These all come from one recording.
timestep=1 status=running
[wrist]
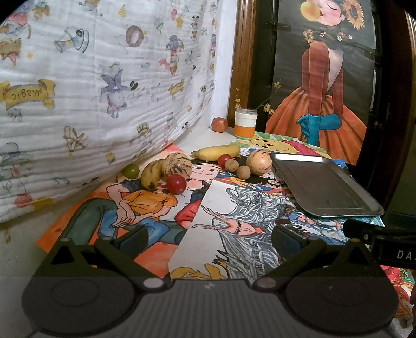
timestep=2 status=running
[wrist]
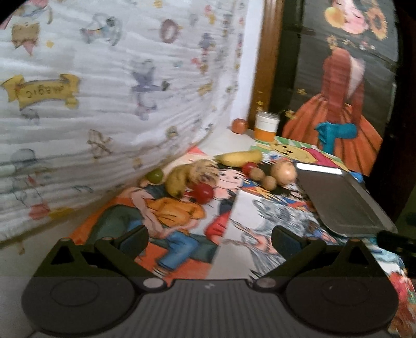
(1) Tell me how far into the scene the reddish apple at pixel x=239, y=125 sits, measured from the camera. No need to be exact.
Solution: That's 0.70m.
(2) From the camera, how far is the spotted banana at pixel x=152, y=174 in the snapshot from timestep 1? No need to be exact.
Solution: The spotted banana at pixel x=152, y=174 in the snapshot from timestep 1 sits about 0.28m away.
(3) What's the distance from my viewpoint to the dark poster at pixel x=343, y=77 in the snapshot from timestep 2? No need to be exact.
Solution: 0.69m, roughly.
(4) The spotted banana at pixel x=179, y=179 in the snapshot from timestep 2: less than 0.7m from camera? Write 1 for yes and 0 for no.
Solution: 1
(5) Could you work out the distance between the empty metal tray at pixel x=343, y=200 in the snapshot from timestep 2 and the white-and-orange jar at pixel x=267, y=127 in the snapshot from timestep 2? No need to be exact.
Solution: My estimate is 0.38m.
